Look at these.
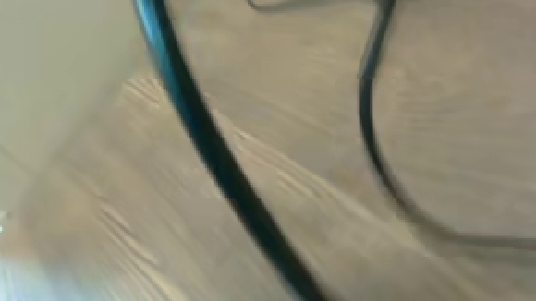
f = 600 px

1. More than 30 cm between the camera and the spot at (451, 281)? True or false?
true
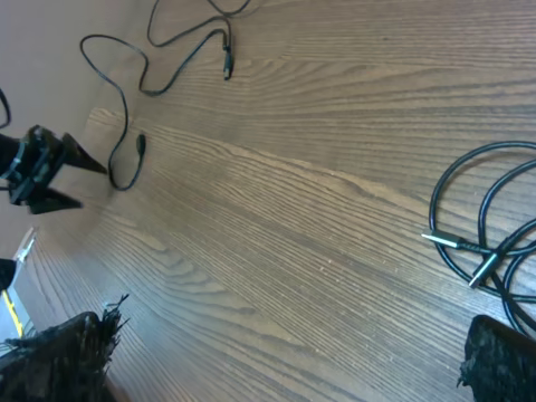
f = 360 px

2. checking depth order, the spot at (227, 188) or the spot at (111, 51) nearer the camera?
spot at (227, 188)
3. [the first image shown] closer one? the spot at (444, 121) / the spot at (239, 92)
spot at (444, 121)
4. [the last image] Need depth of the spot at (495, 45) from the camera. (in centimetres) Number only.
29.4
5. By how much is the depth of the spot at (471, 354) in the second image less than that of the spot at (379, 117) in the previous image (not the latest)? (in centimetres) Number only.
44.5
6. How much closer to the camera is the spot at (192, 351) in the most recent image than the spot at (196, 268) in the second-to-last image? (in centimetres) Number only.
13.9
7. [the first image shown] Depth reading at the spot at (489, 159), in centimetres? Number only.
44.6
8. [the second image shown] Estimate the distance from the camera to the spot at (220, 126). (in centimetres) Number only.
50.6
